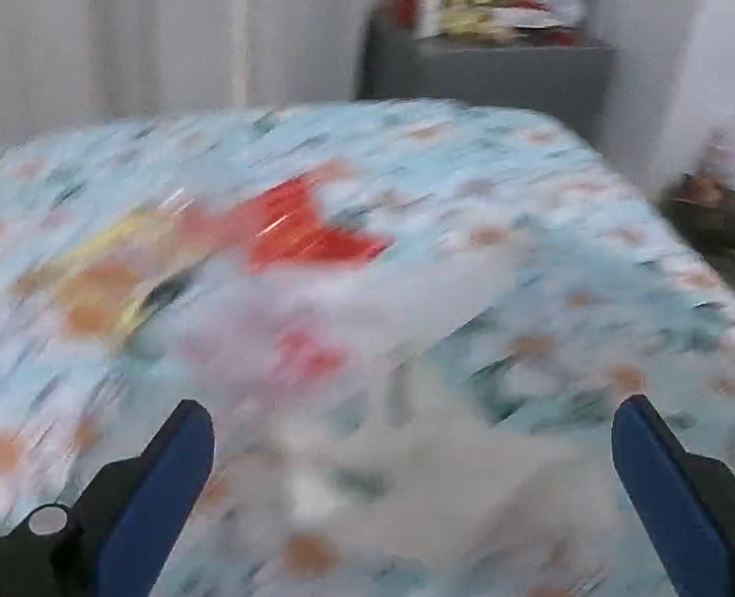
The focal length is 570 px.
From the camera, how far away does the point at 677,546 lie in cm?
7.4

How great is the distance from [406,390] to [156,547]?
0.698 feet

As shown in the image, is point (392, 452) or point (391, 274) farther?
point (391, 274)

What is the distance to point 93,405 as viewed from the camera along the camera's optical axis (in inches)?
10.38

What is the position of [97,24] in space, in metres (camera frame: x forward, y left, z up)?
(0.938, 0.551, 0.530)

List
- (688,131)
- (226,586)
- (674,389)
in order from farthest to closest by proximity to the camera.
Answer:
(688,131) > (674,389) > (226,586)

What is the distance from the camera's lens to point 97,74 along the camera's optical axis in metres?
1.006

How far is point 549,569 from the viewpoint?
21.5 cm

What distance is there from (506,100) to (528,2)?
301 mm

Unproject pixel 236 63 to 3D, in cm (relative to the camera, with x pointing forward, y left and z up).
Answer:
(107.5, 27.9, 47.8)

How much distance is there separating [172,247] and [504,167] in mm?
282

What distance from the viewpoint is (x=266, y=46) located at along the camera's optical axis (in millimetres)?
1073

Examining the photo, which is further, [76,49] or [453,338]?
[76,49]

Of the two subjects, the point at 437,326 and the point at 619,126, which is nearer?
the point at 437,326

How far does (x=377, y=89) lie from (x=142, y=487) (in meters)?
1.207

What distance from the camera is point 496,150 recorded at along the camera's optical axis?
0.497 meters

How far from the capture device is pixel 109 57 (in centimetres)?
99.4

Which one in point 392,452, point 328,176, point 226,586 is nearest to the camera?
point 226,586

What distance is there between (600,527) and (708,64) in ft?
4.552

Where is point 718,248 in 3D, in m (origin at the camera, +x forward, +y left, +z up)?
(1.223, -0.878, 0.114)

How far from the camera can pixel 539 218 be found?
1.353ft

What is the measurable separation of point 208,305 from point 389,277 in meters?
0.113

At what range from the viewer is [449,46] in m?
1.016
